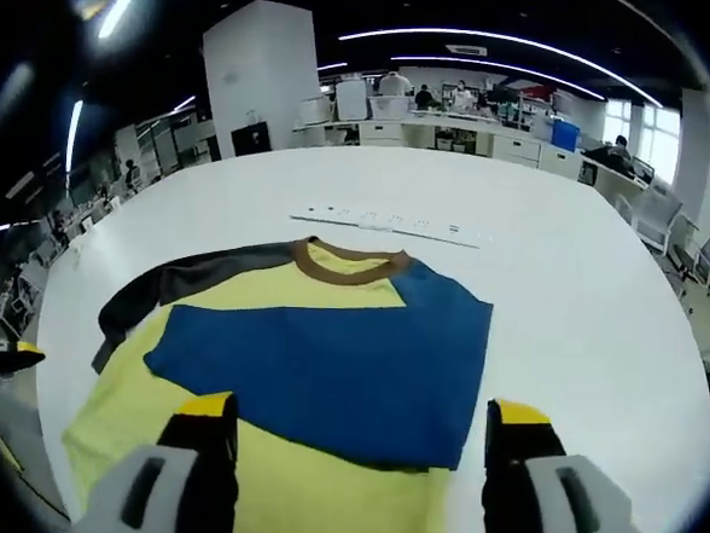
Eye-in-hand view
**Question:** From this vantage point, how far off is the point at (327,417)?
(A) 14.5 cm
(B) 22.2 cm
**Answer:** A

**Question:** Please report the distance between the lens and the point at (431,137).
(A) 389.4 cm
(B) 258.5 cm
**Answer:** A

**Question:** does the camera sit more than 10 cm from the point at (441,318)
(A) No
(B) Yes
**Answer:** B

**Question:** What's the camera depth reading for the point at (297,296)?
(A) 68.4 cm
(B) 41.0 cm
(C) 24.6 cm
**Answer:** C

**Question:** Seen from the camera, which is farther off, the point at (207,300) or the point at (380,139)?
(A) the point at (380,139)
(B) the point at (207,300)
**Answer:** A

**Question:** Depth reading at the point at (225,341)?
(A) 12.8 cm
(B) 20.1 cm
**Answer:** B

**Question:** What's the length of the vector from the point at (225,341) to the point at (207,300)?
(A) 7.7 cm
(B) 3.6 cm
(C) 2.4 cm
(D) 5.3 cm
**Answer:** A

